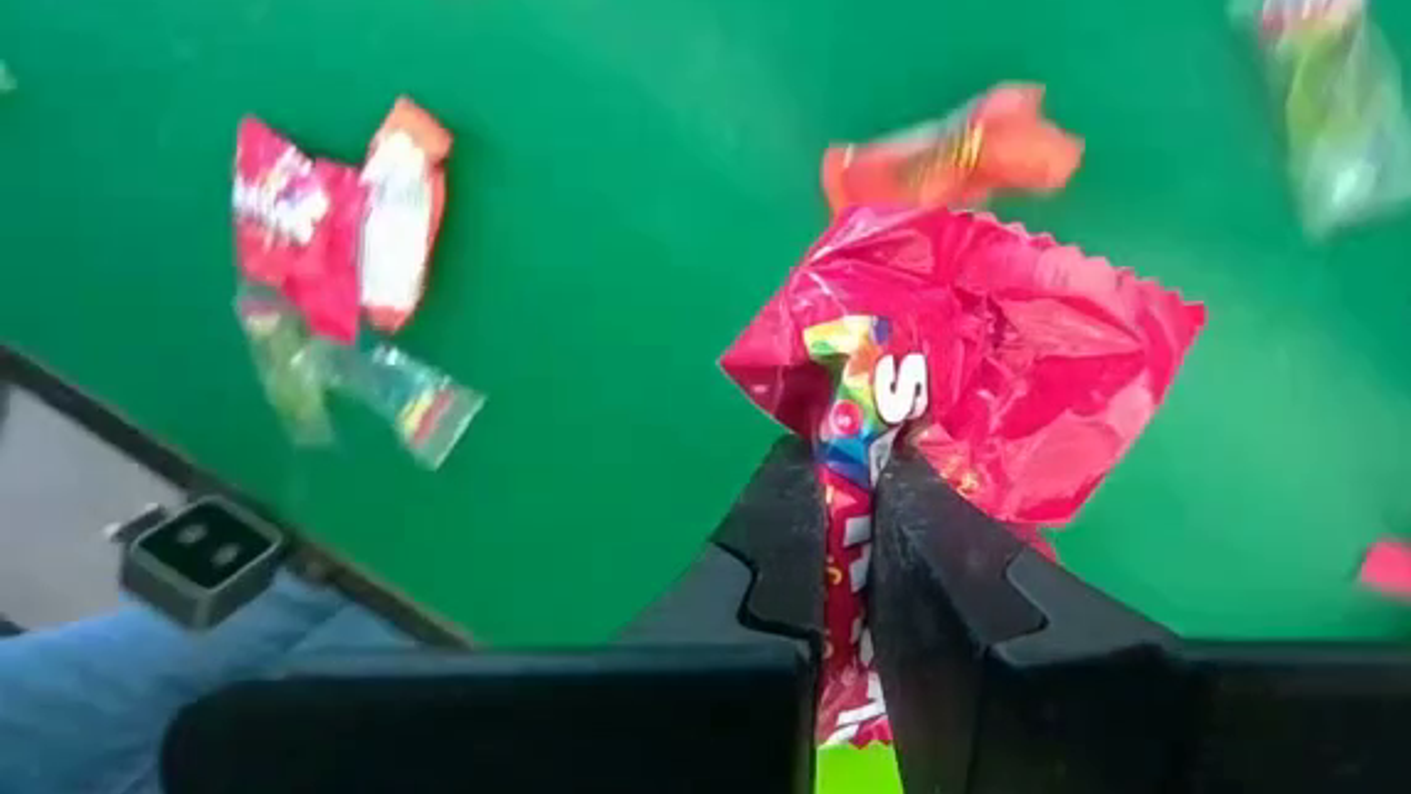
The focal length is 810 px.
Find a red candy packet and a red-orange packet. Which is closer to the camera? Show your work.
Red candy packet: at (1044, 341), depth ≈ 11.7 cm
Red-orange packet: at (403, 173), depth ≈ 29.3 cm
Comparison: 11.7 < 29.3
Closer: red candy packet
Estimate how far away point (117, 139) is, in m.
0.34
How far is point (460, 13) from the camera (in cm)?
28.8
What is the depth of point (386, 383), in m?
0.34
